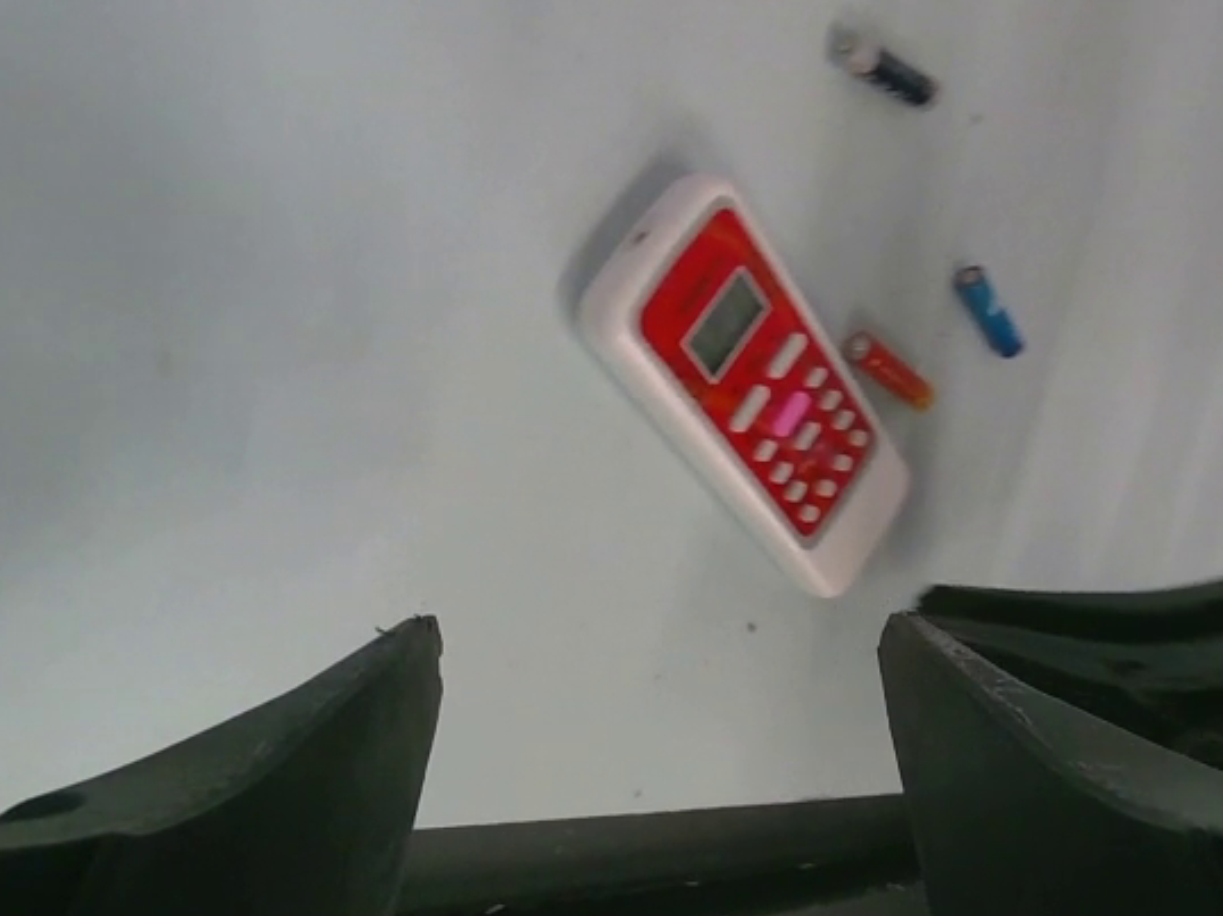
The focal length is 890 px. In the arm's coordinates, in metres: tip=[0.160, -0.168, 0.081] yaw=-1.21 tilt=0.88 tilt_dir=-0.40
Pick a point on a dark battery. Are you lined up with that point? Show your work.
Dark battery: at (855, 51)
Spot straight below the gripper: (450, 519)
Gap right in the picture ≈ 0.133 m
Gap up in the picture ≈ 0.113 m
Picture right, in the arm's axes = (cos(yaw), sin(yaw)) = (cos(-1.21), sin(-1.21)) = (0.353, -0.936)
Picture up, in the arm's axes = (-sin(yaw), cos(yaw)) = (0.936, 0.353)
Move = gap right * picture right + gap up * picture up = 0.133 * (0.353, -0.936) + 0.113 * (0.936, 0.353) = (0.153, -0.085) m
Goal = tip + move = (0.160, -0.168) + (0.153, -0.085) = (0.313, -0.253) m
Length of the move = sqrt(0.153^2 + (-0.085)^2) = 0.175 m
Lined up (within 0.02 m)? 0.175 >= 0.02, so no
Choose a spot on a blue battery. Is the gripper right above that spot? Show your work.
Blue battery: at (971, 285)
Spot straight below the gripper: (450, 519)
Gap right in the picture ≈ 0.199 m
Gap up in the picture ≈ 0.047 m
Picture right, in the arm's axes = (cos(yaw), sin(yaw)) = (cos(-1.21), sin(-1.21)) = (0.353, -0.936)
Picture up, in the arm's axes = (-sin(yaw), cos(yaw)) = (0.936, 0.353)
Move = gap right * picture right + gap up * picture up = 0.199 * (0.353, -0.936) + 0.047 * (0.936, 0.353) = (0.114, -0.170) m
Goal = tip + move = (0.160, -0.168) + (0.114, -0.170) = (0.274, -0.338) m
Length of the move = sqrt(0.114^2 + (-0.170)^2) = 0.205 m
Lined up (within 0.02 m)? 0.205 >= 0.02, so no
